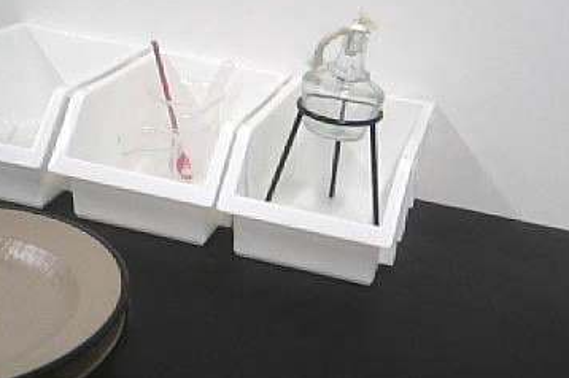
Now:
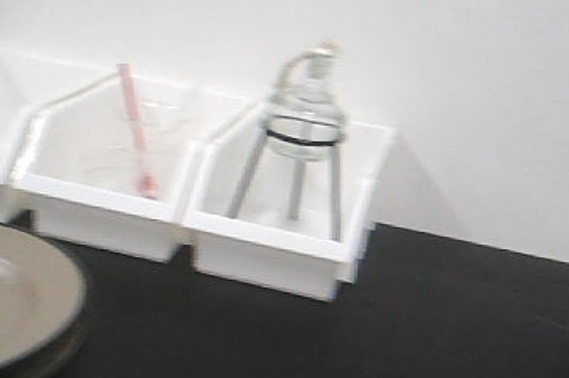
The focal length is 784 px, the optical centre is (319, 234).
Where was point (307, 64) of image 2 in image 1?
[342, 40]
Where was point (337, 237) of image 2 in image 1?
[375, 220]
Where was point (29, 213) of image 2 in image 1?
[66, 195]
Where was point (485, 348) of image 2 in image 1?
[531, 334]
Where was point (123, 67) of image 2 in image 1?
[156, 44]
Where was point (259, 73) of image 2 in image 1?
[295, 48]
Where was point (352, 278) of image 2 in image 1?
[391, 261]
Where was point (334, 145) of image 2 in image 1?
[371, 124]
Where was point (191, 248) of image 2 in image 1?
[229, 231]
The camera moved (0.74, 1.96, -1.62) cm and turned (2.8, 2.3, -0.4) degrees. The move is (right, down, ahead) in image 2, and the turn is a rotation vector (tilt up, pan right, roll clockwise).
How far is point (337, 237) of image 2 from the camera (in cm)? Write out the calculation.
In image 1: (375, 220)
Lens distortion: small
Without the rotation = (375, 220) rotated by (-2.8, -2.3, 0.4) degrees = (343, 259)
Shift in y = 259 - 237 = 22 px
Pixels from centre = 259 - 234 = 25 px
Depth = (focal length * move down - pixels from centre * move ahead) / shift = (784 * 1.96 - 25 * (-1.62)) / 22 = (1536.64 - (-40.5)) / 22 = 1577.14 / 22 = 71.7 cm
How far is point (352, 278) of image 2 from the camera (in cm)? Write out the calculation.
In image 1: (391, 261)
Lens distortion: small
Without the rotation = (391, 261) rotated by (-2.8, -2.3, 0.4) degrees = (359, 300)
Shift in y = 300 - 278 = 22 px
Pixels from centre = 300 - 234 = 66 px
Depth = (focal length * move down - pixels from centre * move ahead) / shift = (784 * 1.96 - 66 * (-1.62)) / 22 = (1536.64 - (-106.92)) / 22 = 1643.56 / 22 = 74.7 cm
